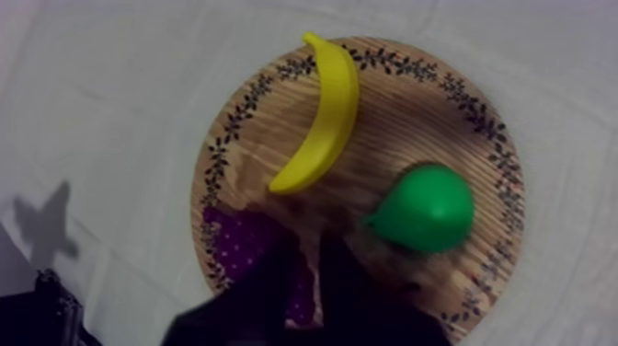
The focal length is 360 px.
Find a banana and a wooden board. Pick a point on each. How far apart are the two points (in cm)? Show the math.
Banana: pixel (318, 152), depth ≈ 28.8 cm
Wooden board: pixel (429, 121), depth ≈ 29.5 cm
Gap in the image plane ≈ 9.9 cm
Depth gap = 29.5 - 28.8 = 0.7 cm
Distance = √(gap in the image plane² + depth gap²) = √(9.9² + 0.7²) = 9.9 cm
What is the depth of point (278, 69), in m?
0.329
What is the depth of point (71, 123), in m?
0.410
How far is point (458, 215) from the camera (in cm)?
24.2
